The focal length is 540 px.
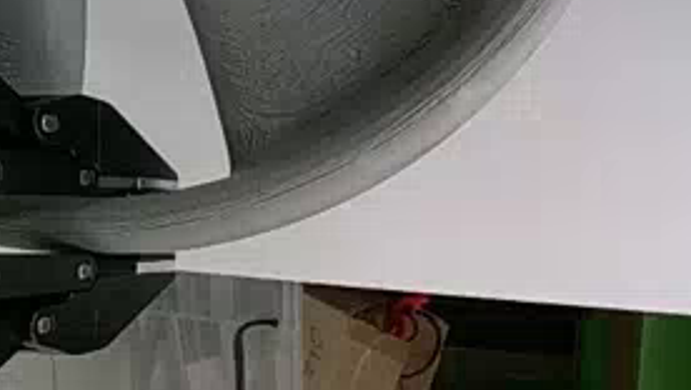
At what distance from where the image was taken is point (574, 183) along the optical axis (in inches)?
14.91

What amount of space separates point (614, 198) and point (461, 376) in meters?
1.00

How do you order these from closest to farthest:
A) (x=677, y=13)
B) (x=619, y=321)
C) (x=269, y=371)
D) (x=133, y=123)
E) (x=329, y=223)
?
1. (x=677, y=13)
2. (x=329, y=223)
3. (x=133, y=123)
4. (x=619, y=321)
5. (x=269, y=371)

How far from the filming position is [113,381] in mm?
881

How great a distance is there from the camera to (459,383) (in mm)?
1266

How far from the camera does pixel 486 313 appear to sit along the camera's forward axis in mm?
1254

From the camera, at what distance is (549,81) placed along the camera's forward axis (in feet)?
1.25

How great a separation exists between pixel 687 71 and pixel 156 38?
41.8cm

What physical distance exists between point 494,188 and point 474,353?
0.96 metres

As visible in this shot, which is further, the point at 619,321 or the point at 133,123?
the point at 619,321

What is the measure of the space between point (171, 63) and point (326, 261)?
0.22 meters

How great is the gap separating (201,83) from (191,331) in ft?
1.65

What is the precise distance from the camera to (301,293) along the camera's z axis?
790 millimetres

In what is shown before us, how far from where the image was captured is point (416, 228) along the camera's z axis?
0.42 m

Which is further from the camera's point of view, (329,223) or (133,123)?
(133,123)

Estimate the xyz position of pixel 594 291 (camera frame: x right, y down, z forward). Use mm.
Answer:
(182, 70, 377)

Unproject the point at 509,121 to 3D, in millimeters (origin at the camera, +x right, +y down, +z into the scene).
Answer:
(121, -54, 392)

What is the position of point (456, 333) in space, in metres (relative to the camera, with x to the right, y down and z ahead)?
(0.272, 0.338, 1.279)

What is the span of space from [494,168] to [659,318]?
246 millimetres

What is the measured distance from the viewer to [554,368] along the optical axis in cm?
120.6

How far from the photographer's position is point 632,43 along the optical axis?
363 mm

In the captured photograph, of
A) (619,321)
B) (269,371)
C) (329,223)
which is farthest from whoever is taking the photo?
(269,371)
